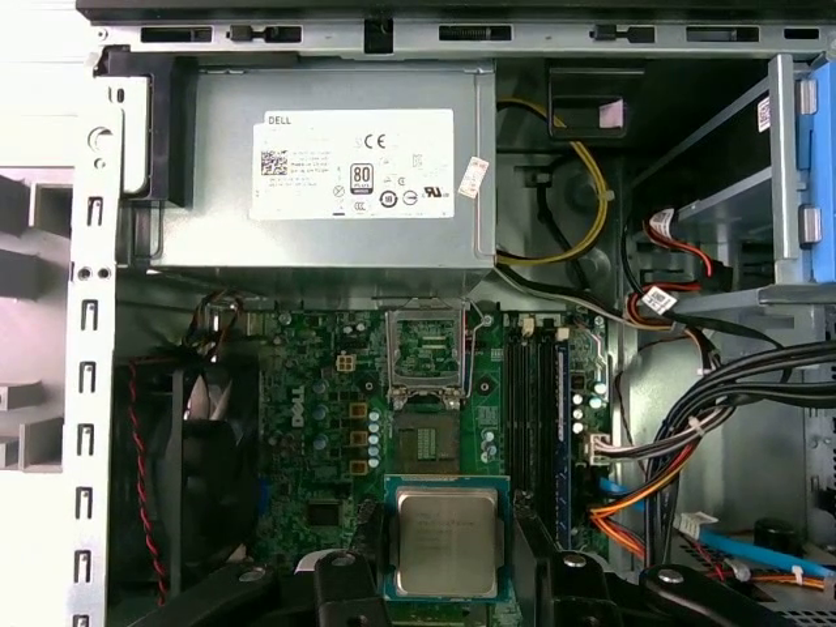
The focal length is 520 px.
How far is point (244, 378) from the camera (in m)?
0.278
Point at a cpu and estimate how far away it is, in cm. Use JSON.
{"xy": [447, 540], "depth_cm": 15.4}
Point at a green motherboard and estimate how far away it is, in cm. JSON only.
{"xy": [307, 391], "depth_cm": 34.0}
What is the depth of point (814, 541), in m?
0.348
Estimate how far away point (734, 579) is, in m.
0.279
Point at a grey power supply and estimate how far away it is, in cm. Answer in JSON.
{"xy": [327, 162], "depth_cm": 20.1}
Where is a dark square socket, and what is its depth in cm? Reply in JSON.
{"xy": [429, 442], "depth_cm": 33.6}
